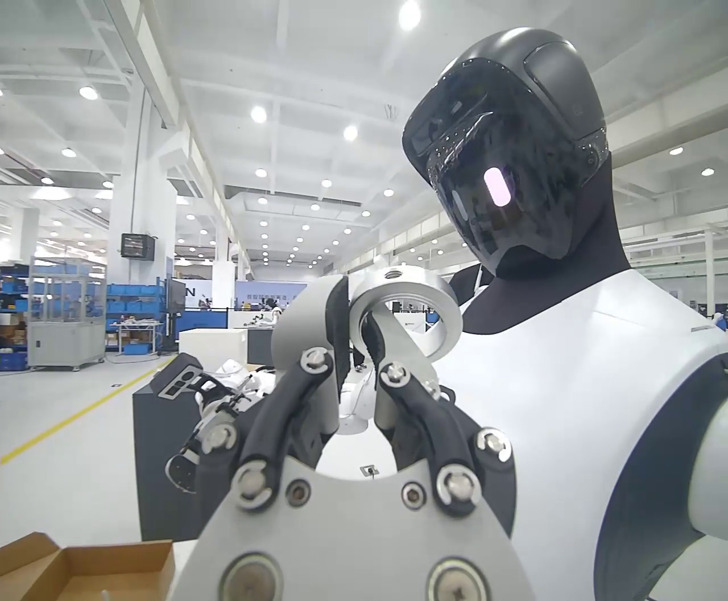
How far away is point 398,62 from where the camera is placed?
12.894 ft

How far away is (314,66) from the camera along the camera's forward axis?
4054 millimetres

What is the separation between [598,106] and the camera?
0.222 metres

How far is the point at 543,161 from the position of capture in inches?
9.01

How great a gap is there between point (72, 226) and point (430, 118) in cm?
831.5

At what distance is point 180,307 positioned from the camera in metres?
6.119

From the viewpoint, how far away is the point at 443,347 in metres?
0.131

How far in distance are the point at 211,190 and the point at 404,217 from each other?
5.171m

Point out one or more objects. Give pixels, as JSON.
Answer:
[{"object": "large silver metal ring", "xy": [406, 313]}]

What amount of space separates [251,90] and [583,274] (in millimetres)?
5928

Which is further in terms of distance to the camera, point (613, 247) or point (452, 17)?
point (452, 17)

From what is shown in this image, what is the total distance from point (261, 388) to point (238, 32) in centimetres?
521.9

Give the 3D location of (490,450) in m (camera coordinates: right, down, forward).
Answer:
(0.036, 0.039, 0.070)

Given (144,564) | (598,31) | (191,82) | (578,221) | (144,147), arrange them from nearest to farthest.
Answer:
(578,221)
(144,564)
(598,31)
(191,82)
(144,147)

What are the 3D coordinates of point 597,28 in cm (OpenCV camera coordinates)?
(323.6, -367.4, 308.4)

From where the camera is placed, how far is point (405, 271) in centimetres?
12.0

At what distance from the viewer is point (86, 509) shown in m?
1.477

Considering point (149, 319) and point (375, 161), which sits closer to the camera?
point (149, 319)
